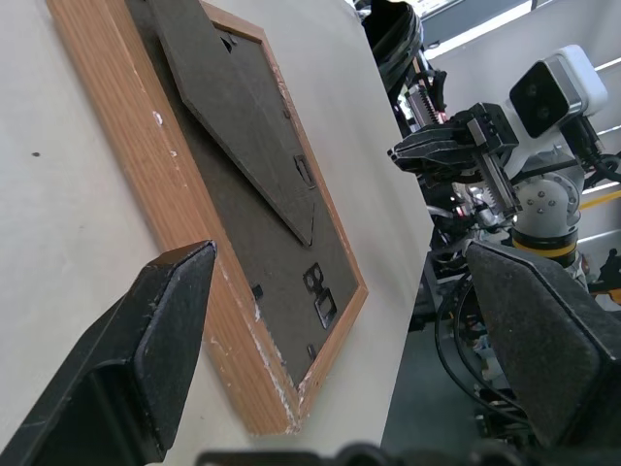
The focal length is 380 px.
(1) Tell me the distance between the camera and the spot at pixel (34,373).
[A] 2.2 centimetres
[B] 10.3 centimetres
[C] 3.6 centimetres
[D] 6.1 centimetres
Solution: [B]
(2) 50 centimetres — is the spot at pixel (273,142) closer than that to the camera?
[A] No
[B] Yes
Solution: [B]
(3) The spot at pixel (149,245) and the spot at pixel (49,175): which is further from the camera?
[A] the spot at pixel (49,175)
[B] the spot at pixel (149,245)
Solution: [B]
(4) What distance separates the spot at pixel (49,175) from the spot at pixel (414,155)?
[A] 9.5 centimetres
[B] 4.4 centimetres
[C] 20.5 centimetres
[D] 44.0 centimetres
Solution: [C]
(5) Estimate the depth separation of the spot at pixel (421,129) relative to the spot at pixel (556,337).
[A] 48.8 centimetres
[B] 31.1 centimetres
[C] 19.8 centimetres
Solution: [C]
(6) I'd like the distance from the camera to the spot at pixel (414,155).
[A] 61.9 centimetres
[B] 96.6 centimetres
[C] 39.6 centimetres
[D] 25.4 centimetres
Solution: [D]
